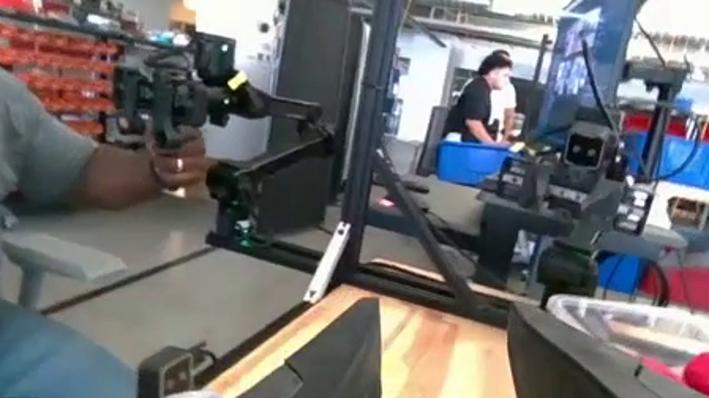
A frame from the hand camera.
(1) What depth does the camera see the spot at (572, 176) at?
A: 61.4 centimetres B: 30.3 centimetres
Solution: A: 61.4 centimetres
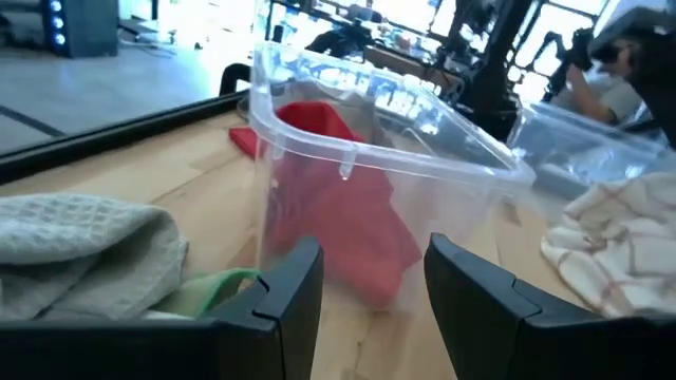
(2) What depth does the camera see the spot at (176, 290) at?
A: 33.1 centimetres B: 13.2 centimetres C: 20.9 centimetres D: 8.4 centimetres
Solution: C: 20.9 centimetres
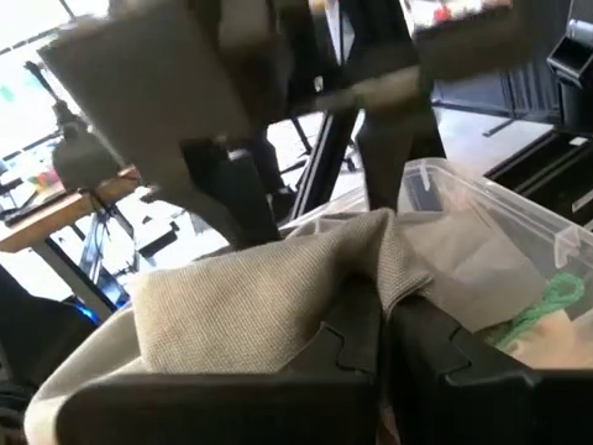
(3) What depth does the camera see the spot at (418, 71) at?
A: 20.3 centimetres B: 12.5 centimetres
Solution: B: 12.5 centimetres
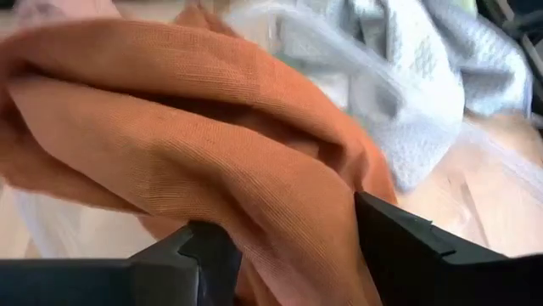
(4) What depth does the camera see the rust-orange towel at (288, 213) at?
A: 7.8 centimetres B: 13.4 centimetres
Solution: A: 7.8 centimetres
